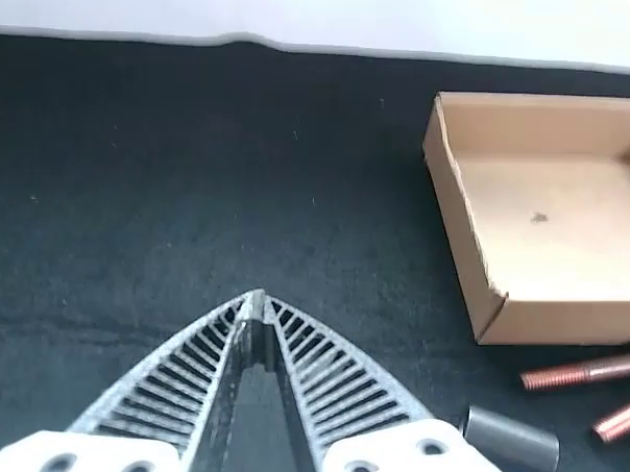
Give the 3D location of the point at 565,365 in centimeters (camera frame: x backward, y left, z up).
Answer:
(-22.2, -11.4, -5.9)

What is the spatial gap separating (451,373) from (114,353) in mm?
143

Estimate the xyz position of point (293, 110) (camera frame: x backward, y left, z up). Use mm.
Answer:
(-333, 15, 89)

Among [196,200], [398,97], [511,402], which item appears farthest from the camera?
[398,97]

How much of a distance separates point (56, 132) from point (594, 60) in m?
0.43

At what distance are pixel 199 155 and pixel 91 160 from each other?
0.205ft

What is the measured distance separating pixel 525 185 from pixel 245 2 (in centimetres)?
26.1

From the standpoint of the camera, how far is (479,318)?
0.725 feet

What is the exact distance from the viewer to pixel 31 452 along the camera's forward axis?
70mm

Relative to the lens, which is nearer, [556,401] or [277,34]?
[556,401]

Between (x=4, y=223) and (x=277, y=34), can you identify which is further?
(x=277, y=34)

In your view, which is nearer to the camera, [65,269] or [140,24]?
[65,269]

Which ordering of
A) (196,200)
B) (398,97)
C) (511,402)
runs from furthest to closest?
1. (398,97)
2. (196,200)
3. (511,402)

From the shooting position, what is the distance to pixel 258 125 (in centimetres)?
31.7

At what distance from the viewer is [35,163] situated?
0.880ft

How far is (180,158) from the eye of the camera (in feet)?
0.93

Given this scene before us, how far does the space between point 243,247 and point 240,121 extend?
11.4 centimetres

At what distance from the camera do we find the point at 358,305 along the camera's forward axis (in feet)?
0.74

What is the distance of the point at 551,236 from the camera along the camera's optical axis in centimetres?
28.1

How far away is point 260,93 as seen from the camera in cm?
34.5

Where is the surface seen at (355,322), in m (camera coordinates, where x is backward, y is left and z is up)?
(-0.219, -0.018, -0.040)

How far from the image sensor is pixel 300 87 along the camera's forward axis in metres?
0.36

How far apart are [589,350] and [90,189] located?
26.8 cm
